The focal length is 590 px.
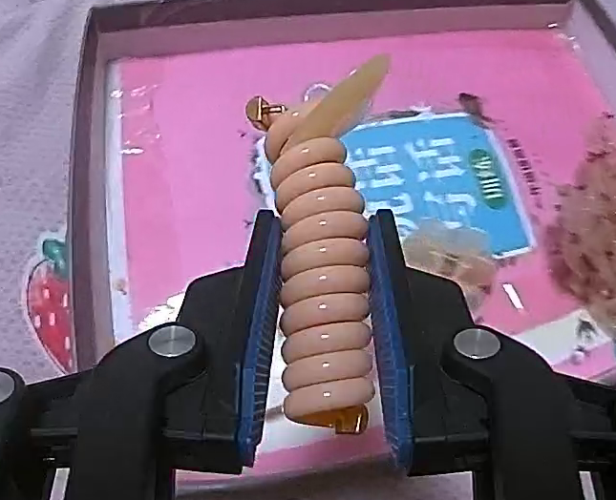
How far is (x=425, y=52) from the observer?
323 millimetres

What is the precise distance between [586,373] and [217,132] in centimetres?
21.4

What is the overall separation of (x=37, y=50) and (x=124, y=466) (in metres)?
0.285

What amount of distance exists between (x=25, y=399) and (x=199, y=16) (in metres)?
0.255

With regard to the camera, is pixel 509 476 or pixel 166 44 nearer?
pixel 509 476

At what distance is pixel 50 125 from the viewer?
0.269 meters

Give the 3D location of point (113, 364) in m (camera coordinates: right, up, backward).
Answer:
(-0.027, -0.017, -0.081)

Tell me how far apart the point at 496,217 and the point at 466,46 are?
0.384 ft

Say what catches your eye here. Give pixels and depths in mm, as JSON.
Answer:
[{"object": "peach spiral hair clip", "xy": [324, 292], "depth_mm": 112}]

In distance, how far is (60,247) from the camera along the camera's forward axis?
0.814ft

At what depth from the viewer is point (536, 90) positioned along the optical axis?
1.054ft

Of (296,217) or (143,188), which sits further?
(143,188)

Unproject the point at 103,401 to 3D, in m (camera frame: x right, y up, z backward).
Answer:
(-0.027, -0.022, -0.074)

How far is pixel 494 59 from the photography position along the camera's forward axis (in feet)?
1.074

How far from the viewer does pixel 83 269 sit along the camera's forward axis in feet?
0.724

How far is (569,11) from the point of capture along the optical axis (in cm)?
33.6

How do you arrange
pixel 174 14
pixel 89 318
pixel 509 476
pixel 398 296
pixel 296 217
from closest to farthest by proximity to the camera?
pixel 509 476, pixel 398 296, pixel 296 217, pixel 89 318, pixel 174 14

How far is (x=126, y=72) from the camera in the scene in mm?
293
